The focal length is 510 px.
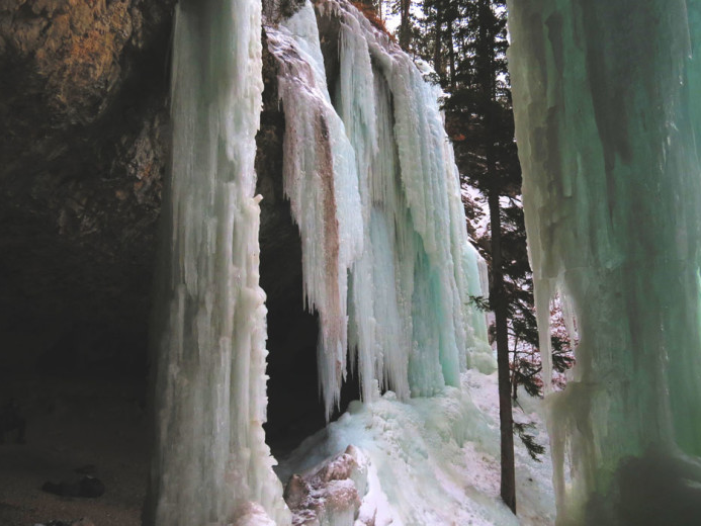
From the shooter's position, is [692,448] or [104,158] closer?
[692,448]

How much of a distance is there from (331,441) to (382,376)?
6.14 feet

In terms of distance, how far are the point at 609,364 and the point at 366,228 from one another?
6.20 metres

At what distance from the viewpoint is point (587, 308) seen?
3022mm

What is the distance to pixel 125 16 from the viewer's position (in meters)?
4.71

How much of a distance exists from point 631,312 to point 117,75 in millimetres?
4732

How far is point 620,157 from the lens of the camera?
3.03 meters

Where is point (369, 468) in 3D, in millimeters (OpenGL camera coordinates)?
(251, -2662, -6593)

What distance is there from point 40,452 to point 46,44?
590 centimetres

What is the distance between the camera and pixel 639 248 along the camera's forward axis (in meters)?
2.89

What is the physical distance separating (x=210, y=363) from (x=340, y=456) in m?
2.67

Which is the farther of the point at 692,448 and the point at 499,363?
the point at 499,363

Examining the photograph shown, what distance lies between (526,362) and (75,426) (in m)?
7.40

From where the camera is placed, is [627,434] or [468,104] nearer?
[627,434]

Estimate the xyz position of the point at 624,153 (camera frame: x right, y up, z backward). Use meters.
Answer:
(1.64, 0.66, -3.01)

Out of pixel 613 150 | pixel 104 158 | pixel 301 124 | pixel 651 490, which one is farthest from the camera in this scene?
pixel 301 124

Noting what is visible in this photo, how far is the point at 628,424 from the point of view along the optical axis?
2746 millimetres

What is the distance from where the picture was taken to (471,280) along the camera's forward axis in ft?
39.4

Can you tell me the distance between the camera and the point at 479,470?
28.2 feet

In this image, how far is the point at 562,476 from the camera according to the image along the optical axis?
3.00 metres

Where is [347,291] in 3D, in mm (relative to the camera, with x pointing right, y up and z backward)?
(-46, -477, -8434)

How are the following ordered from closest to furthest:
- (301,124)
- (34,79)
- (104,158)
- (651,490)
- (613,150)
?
(651,490) → (613,150) → (34,79) → (104,158) → (301,124)

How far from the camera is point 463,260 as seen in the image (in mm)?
11968
